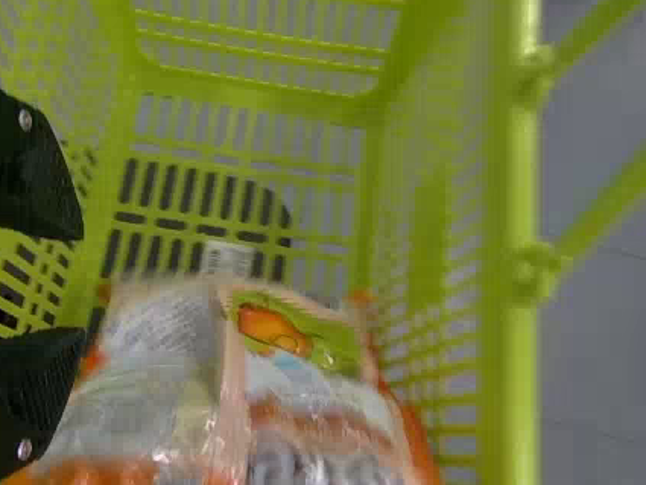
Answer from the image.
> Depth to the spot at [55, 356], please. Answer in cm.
Approximately 15.1 centimetres.
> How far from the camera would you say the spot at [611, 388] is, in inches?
I'd say 45.2 inches.
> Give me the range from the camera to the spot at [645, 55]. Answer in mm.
I'd estimate 1630 millimetres.
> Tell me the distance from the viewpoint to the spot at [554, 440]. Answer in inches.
The spot at [554, 440] sits about 42.4 inches away.
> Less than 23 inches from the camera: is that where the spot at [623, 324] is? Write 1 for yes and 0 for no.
0
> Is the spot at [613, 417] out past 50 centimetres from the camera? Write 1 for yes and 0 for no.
1
